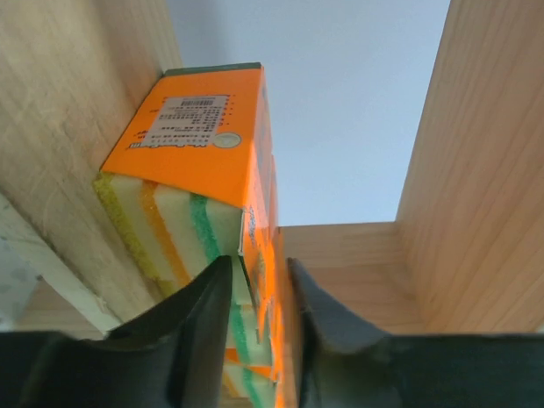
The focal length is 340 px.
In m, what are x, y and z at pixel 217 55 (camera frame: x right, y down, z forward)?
(-0.063, -0.170, 0.394)

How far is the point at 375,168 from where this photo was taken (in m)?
0.506

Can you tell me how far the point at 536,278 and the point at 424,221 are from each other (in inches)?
5.90

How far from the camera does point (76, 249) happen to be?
13.1cm

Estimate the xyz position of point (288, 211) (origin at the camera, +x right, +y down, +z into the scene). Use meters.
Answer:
(0.027, 0.012, 0.569)

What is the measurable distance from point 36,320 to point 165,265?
0.277 metres

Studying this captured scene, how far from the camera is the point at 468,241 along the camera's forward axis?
0.226 m

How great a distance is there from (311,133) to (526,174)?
319 millimetres

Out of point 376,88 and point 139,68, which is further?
point 376,88

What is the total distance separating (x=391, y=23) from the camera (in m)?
0.370

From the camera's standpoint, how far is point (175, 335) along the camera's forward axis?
69mm

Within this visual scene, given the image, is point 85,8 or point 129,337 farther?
point 85,8

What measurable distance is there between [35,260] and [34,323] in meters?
0.296

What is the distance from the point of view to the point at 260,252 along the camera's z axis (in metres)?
0.167

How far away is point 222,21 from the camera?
37.0cm

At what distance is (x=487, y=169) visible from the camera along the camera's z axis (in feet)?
0.658

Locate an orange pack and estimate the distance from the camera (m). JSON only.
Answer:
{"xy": [196, 143], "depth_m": 0.156}
